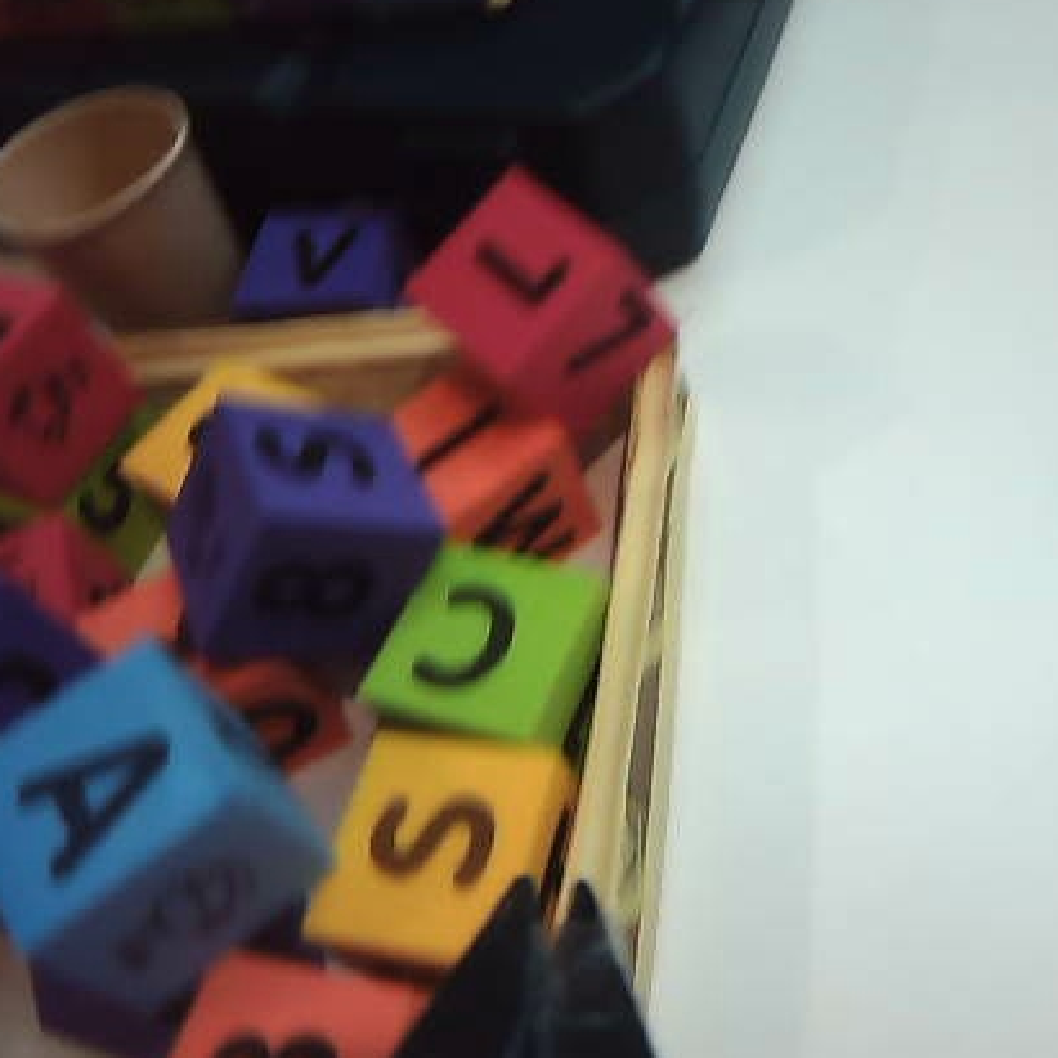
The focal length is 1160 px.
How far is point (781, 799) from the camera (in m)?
0.320
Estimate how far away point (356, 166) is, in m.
0.431
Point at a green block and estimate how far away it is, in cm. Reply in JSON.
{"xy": [490, 649], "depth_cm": 30.4}
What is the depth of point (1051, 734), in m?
0.318
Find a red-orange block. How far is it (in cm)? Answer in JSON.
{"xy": [266, 1015], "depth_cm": 25.7}
